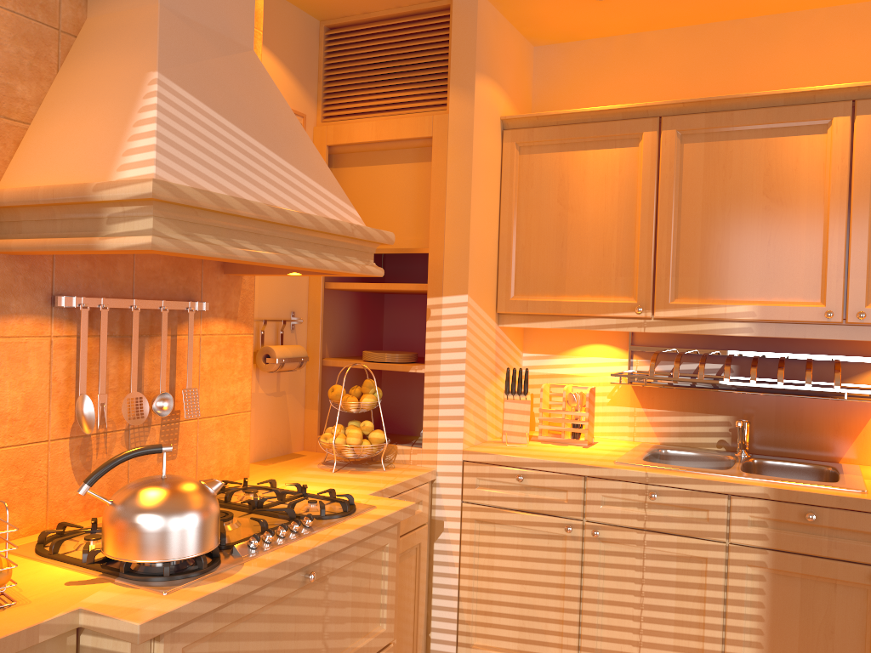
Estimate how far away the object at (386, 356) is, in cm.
303.3
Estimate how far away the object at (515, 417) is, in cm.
290.2
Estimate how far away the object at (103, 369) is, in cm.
192.9
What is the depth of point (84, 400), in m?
1.858
